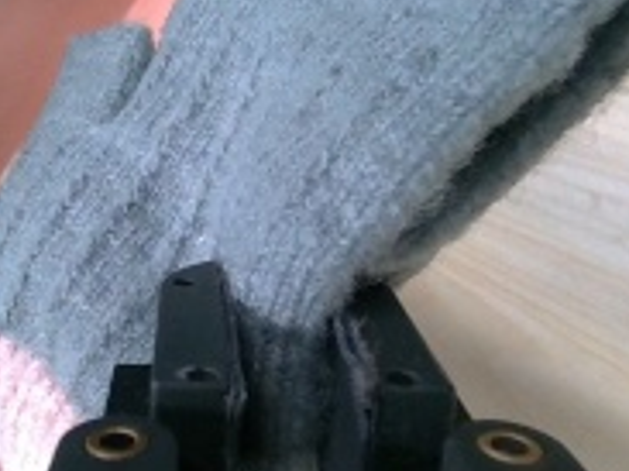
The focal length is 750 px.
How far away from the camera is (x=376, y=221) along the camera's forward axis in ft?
0.29

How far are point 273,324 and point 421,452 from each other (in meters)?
0.03

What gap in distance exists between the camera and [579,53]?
87mm

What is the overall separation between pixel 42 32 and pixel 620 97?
0.28 metres

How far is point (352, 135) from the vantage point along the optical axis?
0.09 m

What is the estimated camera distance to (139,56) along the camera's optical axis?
0.13 m

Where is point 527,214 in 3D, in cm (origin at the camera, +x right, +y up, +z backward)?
(6.8, 0.6, -25.8)

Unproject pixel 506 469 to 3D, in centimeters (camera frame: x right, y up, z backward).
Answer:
(1.6, -2.0, -6.7)

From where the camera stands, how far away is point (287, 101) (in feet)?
0.33

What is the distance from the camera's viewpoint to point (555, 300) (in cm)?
24.3

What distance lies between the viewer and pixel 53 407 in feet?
0.40

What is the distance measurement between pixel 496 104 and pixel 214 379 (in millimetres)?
43

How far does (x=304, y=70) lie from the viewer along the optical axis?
100 millimetres

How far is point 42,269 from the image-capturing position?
4.69 inches

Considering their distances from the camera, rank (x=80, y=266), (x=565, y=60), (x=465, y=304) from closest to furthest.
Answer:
(x=565, y=60)
(x=80, y=266)
(x=465, y=304)

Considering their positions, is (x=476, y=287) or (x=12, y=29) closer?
(x=476, y=287)

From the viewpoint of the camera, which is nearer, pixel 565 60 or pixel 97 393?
pixel 565 60

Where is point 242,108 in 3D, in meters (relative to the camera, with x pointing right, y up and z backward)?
(-0.011, 0.018, -0.108)

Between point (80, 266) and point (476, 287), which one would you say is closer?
point (80, 266)

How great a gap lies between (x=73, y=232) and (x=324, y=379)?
2.00 inches

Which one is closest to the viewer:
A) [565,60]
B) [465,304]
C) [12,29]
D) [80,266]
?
[565,60]

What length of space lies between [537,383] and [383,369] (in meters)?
0.17

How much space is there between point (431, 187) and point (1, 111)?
0.35 m
